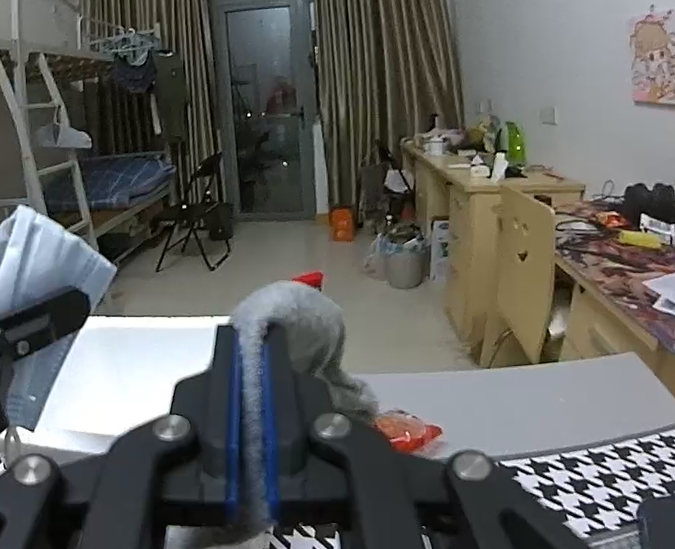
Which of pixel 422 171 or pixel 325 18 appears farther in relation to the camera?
pixel 325 18

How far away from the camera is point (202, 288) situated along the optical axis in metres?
2.72

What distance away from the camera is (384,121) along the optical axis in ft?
12.06

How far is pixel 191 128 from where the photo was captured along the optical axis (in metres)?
3.63

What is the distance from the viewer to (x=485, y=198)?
5.774 ft

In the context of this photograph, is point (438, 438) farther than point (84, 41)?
No

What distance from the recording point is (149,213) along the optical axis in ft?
11.10

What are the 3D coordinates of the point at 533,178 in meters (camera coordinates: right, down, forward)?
(0.920, -0.406, 1.928)

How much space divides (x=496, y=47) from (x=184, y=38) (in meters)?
2.55

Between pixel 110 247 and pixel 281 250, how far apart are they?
1.26 metres

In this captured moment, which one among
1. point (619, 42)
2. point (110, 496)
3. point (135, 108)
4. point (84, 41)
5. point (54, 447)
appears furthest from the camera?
point (135, 108)

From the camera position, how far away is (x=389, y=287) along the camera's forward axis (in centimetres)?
272.1

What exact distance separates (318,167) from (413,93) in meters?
1.06

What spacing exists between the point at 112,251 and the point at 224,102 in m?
1.70

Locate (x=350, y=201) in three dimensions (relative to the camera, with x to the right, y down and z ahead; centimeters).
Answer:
(11.3, -61.8, 388.0)

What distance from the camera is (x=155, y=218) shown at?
3.42m

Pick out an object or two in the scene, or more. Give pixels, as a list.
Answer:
- houndstooth mat (611, 466)

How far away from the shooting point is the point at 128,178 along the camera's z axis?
3.15 m
